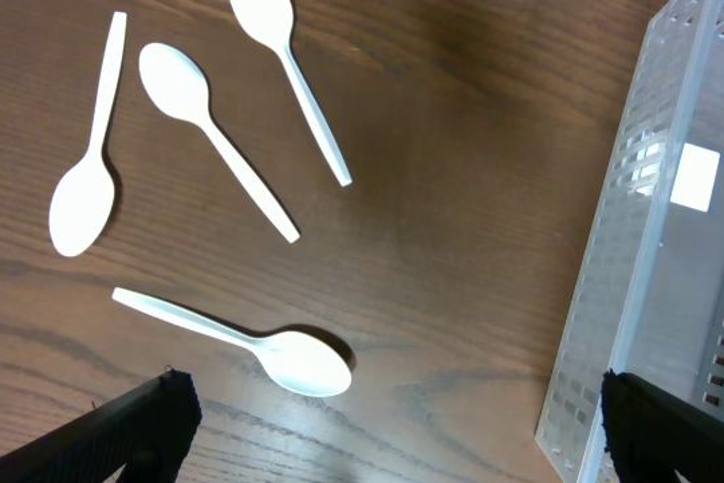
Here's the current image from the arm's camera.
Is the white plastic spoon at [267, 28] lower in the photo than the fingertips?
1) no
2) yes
1

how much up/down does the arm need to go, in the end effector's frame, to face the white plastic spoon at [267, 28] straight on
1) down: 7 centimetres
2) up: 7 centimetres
2

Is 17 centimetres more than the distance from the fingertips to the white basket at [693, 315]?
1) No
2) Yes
1

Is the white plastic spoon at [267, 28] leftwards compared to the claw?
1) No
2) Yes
2

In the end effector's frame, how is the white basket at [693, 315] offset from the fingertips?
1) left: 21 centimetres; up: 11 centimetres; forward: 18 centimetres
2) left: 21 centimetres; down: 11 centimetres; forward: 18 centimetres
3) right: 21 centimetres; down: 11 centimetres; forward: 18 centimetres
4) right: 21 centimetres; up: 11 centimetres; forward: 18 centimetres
3

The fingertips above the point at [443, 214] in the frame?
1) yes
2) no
2

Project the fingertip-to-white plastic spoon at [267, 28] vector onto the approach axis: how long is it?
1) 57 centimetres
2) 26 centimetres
2

